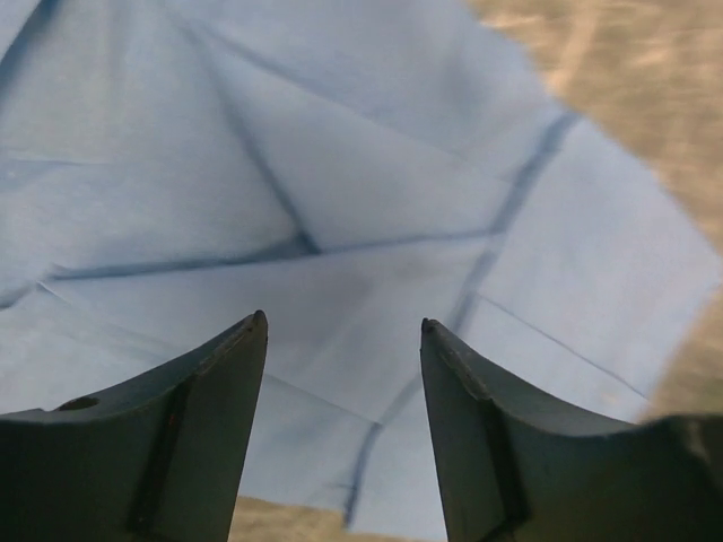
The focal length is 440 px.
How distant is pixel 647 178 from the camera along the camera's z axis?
29.1 cm

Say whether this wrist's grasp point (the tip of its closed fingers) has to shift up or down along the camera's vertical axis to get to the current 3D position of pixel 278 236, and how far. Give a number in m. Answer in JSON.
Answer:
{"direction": "up", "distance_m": 0.035}

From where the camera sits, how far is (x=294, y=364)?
235mm

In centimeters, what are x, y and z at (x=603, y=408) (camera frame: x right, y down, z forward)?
(19.6, 10.8, 35.3)

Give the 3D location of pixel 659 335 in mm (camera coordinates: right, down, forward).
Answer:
(240, 50, 351)

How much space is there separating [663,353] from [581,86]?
0.793 feet

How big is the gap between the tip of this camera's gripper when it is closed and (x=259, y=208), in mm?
82

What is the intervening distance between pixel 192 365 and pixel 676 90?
0.33 m

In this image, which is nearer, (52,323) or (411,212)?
(52,323)

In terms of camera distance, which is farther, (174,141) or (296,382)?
(296,382)

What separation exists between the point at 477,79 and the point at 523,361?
184 mm

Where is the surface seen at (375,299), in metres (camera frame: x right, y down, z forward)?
(0.009, 0.014, 0.241)

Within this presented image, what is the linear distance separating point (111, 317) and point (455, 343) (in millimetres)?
155

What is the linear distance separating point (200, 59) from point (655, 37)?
0.845 ft

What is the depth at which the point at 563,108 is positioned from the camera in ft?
0.82

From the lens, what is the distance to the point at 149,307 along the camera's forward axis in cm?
19.8

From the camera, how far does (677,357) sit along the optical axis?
0.37 meters

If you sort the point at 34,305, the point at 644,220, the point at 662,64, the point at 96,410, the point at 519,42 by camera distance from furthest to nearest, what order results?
the point at 644,220 → the point at 662,64 → the point at 519,42 → the point at 34,305 → the point at 96,410

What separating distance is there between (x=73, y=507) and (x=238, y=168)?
158mm

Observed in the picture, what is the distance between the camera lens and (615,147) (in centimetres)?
27.2

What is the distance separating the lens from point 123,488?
0.207ft

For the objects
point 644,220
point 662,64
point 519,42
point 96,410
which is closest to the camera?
point 96,410

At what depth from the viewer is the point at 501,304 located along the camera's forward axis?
276mm

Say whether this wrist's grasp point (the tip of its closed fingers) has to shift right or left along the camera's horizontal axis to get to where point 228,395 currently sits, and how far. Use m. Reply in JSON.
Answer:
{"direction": "left", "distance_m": 0.027}

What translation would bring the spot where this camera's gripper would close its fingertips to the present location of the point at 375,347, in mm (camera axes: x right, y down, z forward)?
(15, 24, 101)

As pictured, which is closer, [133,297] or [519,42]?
[133,297]

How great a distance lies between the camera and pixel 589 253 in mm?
293
